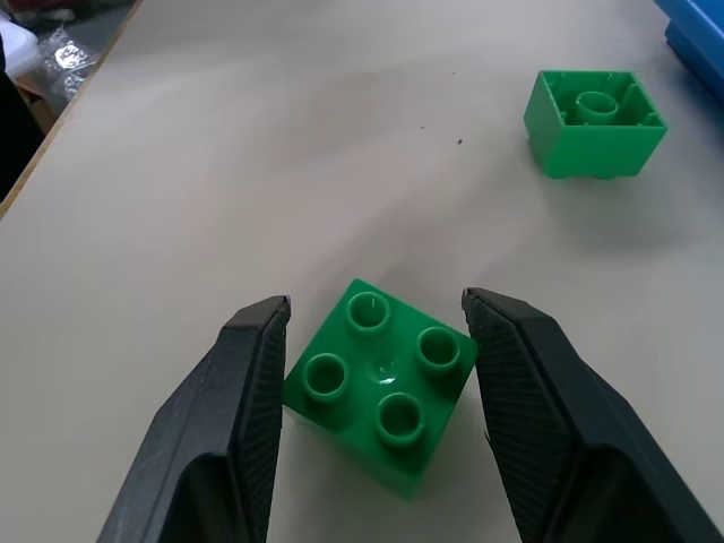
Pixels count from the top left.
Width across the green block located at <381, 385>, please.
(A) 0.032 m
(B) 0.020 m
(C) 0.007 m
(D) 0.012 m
A
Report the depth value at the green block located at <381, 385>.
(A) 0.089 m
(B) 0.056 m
A
